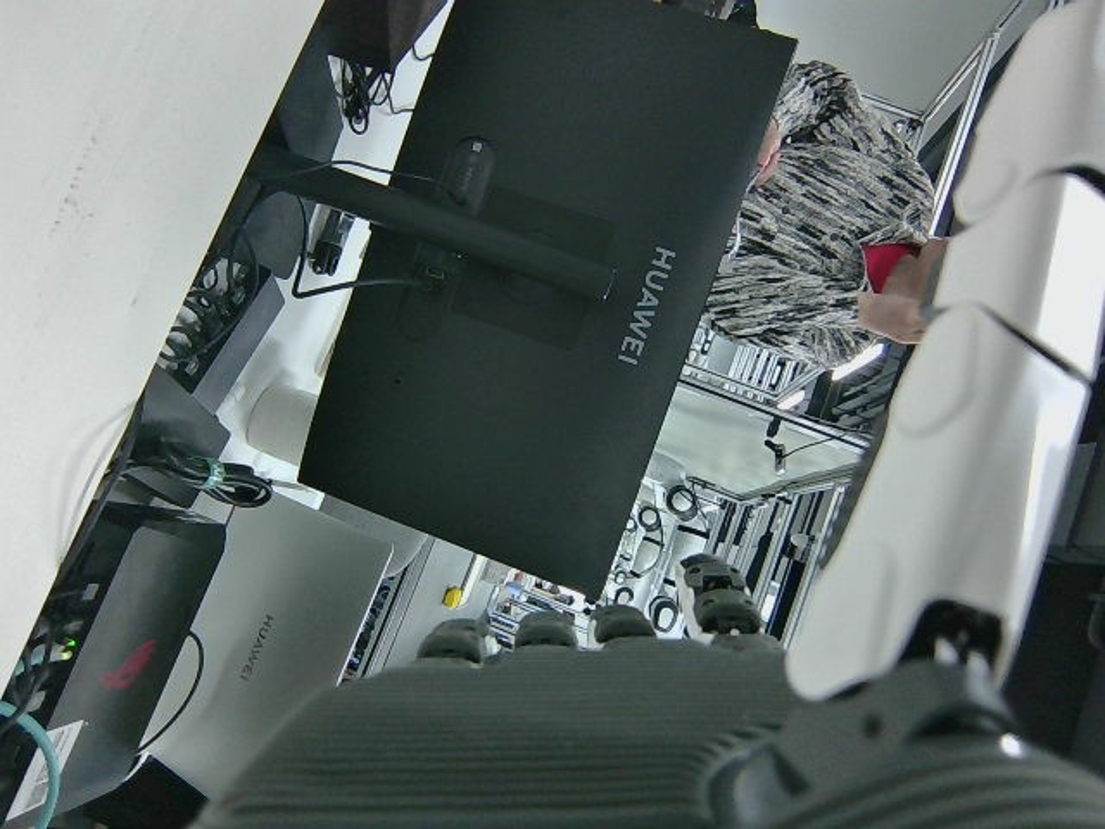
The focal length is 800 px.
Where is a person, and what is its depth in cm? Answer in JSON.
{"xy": [829, 192], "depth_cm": 138.3}
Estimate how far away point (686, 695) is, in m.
0.107
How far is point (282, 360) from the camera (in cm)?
90.5
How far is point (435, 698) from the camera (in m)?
0.108
